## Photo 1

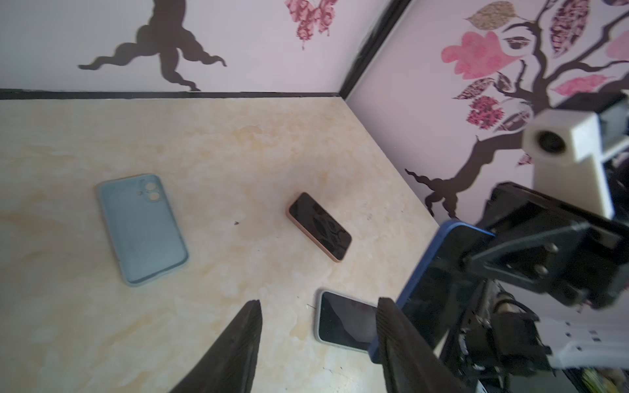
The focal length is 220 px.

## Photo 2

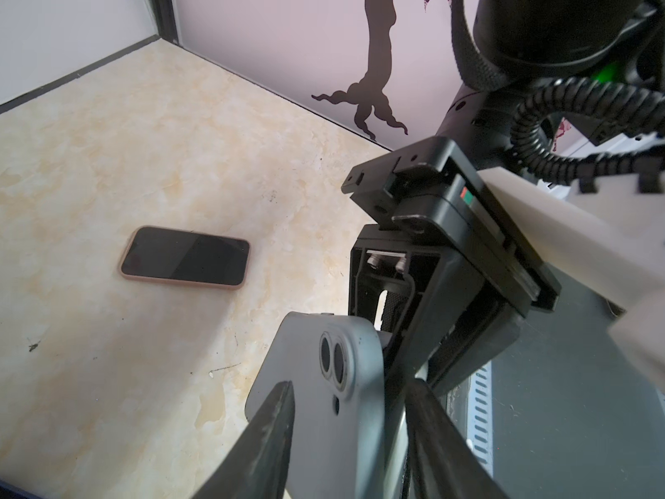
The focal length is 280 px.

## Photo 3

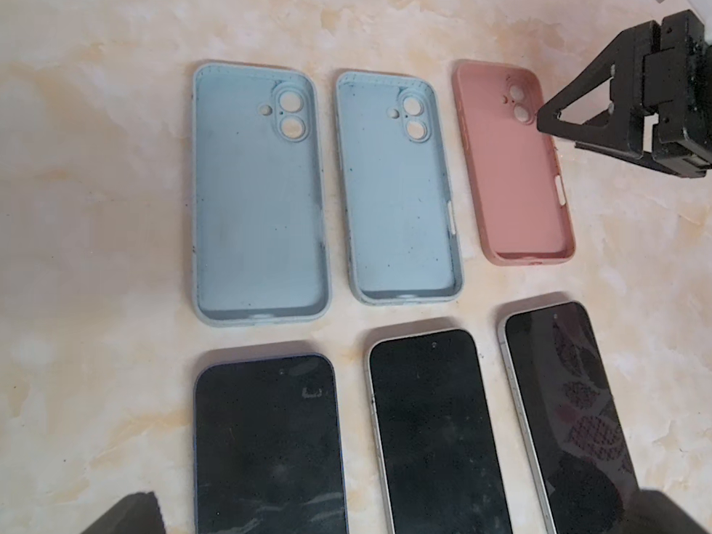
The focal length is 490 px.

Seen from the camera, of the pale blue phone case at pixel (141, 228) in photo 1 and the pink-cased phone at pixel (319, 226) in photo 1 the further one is the pink-cased phone.
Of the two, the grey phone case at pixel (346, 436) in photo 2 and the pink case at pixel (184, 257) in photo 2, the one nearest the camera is the grey phone case.
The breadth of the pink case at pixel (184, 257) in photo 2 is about 7 centimeters.
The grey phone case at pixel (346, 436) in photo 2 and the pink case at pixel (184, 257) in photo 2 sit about 36 centimeters from each other.
